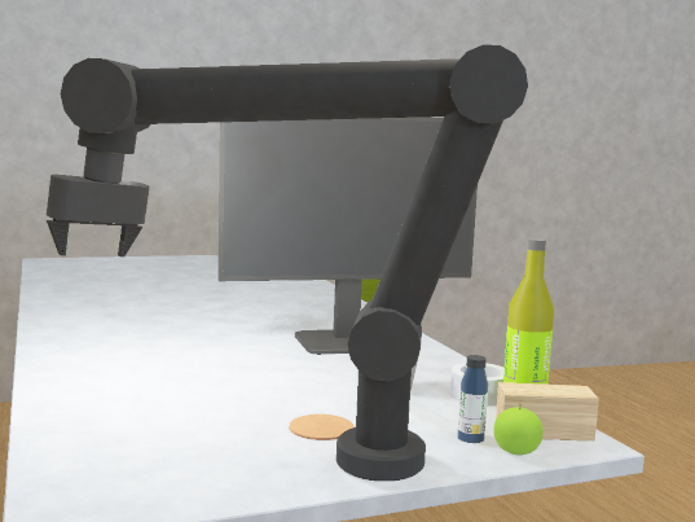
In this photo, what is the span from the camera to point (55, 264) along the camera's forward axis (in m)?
2.571

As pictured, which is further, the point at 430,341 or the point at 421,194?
the point at 430,341

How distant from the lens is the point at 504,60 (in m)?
0.966

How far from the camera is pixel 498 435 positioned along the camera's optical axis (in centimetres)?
115.5

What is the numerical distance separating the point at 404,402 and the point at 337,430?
7.39 inches

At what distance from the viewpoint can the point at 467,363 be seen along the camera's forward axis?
120.1 cm

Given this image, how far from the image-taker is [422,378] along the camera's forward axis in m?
1.519

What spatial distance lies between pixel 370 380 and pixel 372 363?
0.036 meters

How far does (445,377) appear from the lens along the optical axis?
1533 mm

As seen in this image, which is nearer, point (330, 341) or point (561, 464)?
point (561, 464)

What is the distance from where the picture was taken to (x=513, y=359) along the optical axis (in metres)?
1.322

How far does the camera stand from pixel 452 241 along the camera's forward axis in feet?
3.437

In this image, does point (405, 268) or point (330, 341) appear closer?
point (405, 268)

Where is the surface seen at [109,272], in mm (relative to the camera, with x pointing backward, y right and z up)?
(-2476, -742, -37)

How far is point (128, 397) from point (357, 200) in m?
0.643

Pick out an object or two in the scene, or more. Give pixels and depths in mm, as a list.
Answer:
- bottle (529,323): 1298 mm
- coaster (320,426): 1242 mm
- block (554,408): 1222 mm

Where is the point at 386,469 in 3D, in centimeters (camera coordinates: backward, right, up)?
(-105.6, 5.2, -28.1)

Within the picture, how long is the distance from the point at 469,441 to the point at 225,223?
0.710 meters
